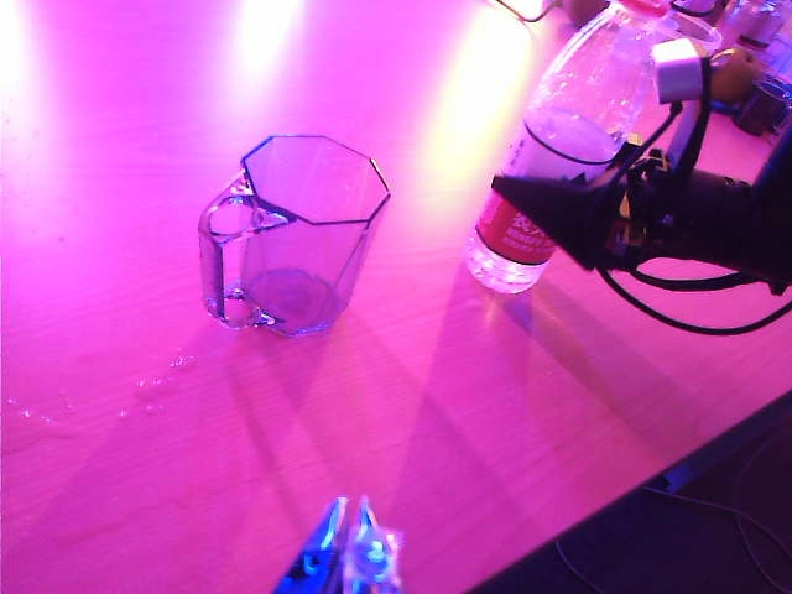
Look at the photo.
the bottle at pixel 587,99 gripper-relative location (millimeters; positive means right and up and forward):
[118, 18, 302]
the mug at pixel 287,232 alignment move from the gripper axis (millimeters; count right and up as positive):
[-53, -29]
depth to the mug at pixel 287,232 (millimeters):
285
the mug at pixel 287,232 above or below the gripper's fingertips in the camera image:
above
